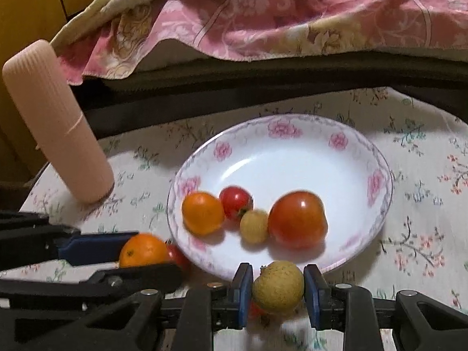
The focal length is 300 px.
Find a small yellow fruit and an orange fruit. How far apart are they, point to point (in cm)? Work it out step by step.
Small yellow fruit: at (254, 226), depth ≈ 22.9 cm
Orange fruit: at (203, 212), depth ≈ 22.6 cm
Difference across the image ≈ 4.0 cm
Depth difference = 22.9 − 22.6 = 0.3 cm
Total distance = √(difference across the image² + depth difference²) = √(4.0² + 0.3²) = 4.0 cm
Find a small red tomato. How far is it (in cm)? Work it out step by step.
Pixel: (235, 200)
Edge pixels: (223, 207), (248, 192)
Size in the image = √((248 − 223)² + (207 − 192)²) = 29 px
True size ≈ 2.4 cm
Distance = focal length × true size ÷ size in the image = 300 × 2.4 ÷ 29 = 24.8 cm
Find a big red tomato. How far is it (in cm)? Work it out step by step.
Pixel: (298, 219)
Edge pixels: (297, 190), (297, 251)
Size in the image = 251 − 190 = 61 px
True size ≈ 4.3 cm
Distance = focal length × true size ÷ size in the image = 300 × 4.3 ÷ 61 = 21.1 cm
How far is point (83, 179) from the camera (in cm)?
28.1
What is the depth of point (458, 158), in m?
0.269
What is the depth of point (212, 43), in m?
0.278
